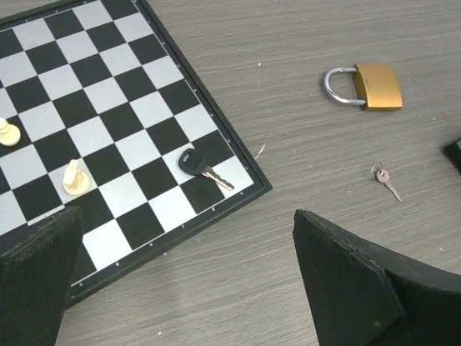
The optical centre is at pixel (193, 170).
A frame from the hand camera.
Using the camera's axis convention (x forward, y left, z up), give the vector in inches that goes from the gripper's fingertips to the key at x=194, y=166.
(8.7, -0.2, 0.9)
